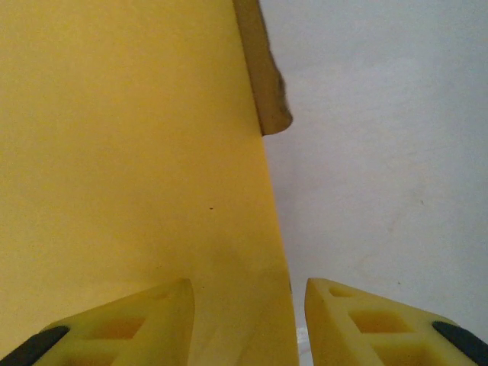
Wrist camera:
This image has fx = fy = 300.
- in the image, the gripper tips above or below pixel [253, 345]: above
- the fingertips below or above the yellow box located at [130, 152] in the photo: below
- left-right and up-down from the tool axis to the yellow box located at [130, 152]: left by 45 mm / up by 33 mm
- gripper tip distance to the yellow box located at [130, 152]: 68 mm
